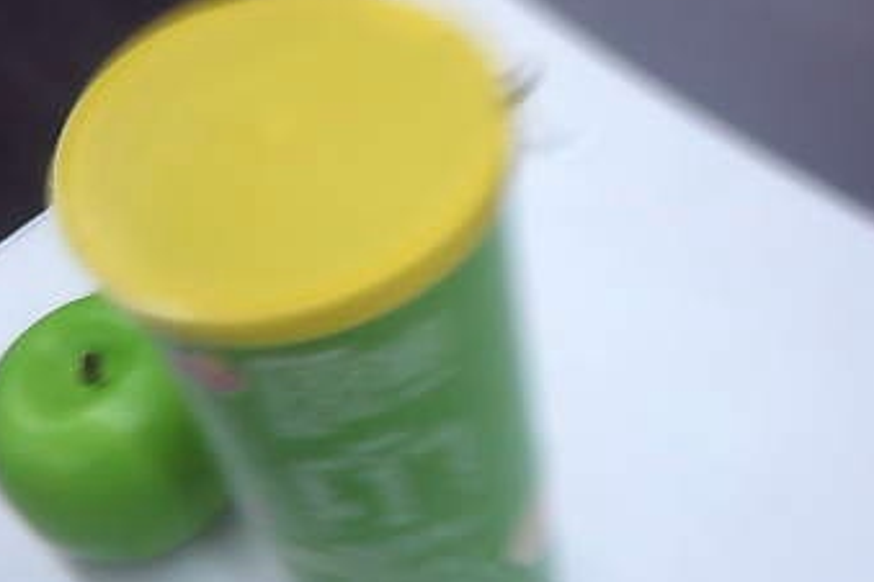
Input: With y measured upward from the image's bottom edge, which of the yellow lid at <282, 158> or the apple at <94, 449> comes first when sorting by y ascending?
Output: the apple
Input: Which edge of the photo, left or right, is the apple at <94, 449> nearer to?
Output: left
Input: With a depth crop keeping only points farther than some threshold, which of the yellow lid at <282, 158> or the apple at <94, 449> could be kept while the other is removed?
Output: the apple
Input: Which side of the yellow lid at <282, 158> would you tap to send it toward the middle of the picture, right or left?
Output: left
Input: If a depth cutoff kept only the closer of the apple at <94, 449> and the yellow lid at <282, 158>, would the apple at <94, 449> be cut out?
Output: yes
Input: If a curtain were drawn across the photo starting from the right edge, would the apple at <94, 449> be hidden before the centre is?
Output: no
